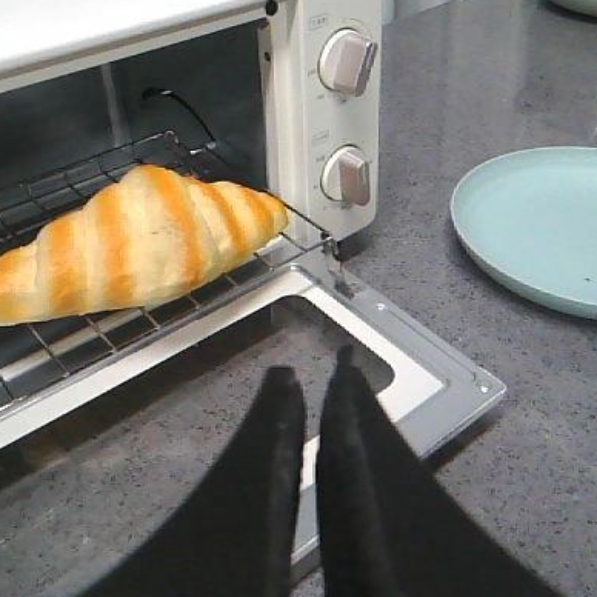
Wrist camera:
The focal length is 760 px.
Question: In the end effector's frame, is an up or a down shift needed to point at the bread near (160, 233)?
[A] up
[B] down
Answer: B

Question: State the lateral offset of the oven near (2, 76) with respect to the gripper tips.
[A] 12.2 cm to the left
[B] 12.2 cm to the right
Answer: A

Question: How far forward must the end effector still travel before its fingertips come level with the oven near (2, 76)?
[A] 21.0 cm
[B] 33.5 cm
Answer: A

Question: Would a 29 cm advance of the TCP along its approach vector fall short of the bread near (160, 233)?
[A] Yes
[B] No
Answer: B

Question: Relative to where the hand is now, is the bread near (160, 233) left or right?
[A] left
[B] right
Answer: A

